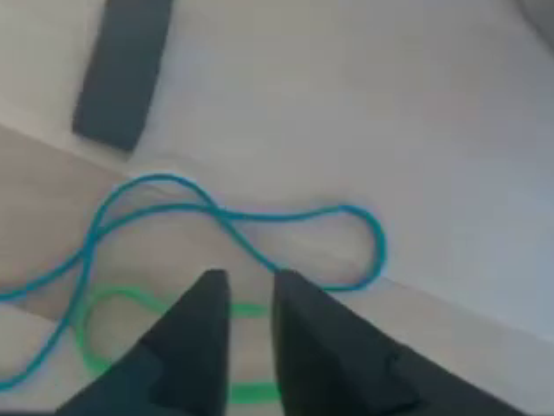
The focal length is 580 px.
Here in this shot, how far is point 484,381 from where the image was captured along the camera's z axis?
0.632 ft

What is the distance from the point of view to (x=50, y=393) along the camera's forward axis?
0.156 m

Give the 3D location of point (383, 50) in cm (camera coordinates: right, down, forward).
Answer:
(3.4, -5.2, 19.6)

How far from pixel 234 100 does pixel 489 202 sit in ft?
0.297

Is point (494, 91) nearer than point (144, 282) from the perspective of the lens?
No

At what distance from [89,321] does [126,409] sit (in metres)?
0.113

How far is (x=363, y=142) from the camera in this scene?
0.625 ft

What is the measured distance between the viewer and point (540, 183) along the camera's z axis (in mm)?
206

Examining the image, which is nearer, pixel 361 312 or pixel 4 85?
pixel 4 85

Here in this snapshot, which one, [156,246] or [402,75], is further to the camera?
[402,75]

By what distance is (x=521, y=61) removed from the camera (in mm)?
209

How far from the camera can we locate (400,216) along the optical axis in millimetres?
191

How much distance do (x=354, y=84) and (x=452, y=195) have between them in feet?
0.158

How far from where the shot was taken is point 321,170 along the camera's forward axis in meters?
0.186

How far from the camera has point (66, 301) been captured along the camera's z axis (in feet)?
0.526

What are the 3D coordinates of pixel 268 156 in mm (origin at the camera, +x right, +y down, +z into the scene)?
(-3, -16, 182)

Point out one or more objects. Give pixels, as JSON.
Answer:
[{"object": "flat black band", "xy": [123, 61]}, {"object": "blue band", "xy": [184, 208]}, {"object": "green band", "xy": [96, 303]}]

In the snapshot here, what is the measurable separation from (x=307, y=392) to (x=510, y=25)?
0.171 meters
